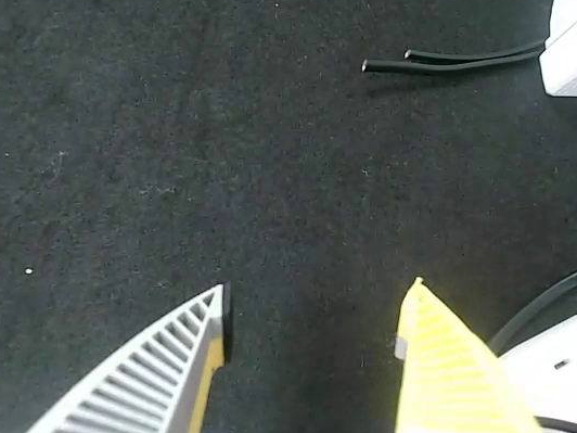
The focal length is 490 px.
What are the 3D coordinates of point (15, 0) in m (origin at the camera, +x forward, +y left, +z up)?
(0.216, 0.123, 0.097)

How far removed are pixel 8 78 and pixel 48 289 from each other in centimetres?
9.4

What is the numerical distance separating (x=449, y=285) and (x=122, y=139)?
0.140m

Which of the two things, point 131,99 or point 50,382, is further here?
point 131,99

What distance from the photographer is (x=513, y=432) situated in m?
0.081

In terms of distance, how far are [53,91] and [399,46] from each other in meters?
0.152

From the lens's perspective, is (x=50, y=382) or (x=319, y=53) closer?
(x=50, y=382)

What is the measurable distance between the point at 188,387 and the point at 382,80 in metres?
0.167

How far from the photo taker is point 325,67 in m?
0.220

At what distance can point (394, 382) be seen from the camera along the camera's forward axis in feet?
0.575

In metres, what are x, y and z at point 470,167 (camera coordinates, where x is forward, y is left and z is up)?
(0.209, -0.074, 0.020)

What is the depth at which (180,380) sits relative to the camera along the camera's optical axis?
92mm

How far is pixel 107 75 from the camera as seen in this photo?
20.7cm

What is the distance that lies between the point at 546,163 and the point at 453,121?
1.60 inches

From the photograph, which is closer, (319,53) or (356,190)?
(356,190)

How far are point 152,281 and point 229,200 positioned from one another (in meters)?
0.043

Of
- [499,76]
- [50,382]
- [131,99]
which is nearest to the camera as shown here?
[50,382]

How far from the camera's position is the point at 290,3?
0.231 m

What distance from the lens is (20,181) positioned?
0.186m

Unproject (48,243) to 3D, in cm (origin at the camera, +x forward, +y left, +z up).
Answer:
(17.9, 9.0, -1.0)

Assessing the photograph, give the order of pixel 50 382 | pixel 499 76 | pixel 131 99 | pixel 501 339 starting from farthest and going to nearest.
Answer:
1. pixel 499 76
2. pixel 131 99
3. pixel 501 339
4. pixel 50 382

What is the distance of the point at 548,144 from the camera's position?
216 millimetres

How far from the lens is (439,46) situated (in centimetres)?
23.0
